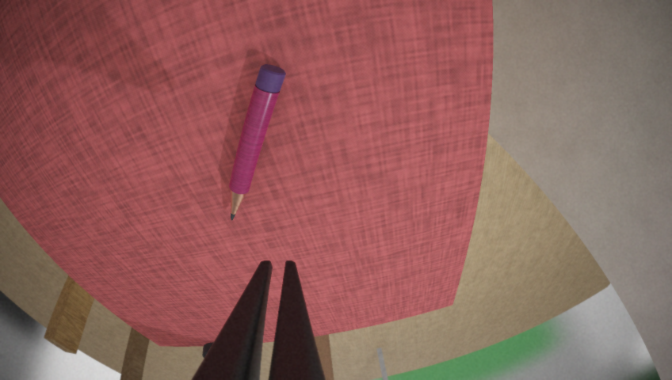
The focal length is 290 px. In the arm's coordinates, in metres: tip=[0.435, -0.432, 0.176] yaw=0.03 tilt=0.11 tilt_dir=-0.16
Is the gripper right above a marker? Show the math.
Marker: at (254, 131)
Where the gripper would land: (283, 161)
Gap right in the picture ≈ -0.013 m
Gap up in the picture ≈ 0.036 m
Picture right, in the arm's axes = (cos(yaw), sin(yaw)) = (cos(0.03), sin(0.03)) = (1.000, 0.030)
Picture up, in the arm's axes = (-sin(yaw), cos(yaw)) = (-0.030, 1.000)
Move = gap right × picture right + gap up × picture up = -0.013 × (1.000, 0.030) + 0.036 × (-0.030, 1.000) = (-0.014, 0.036) m
New position = tip + move = (0.435, -0.432) + (-0.014, 0.036) = (0.421, -0.396) m
Distance to move = √((-0.014)² + 0.036²) = 0.039 m
Lined up (within 0.02 m)? 0.039 ≥ 0.02, so no
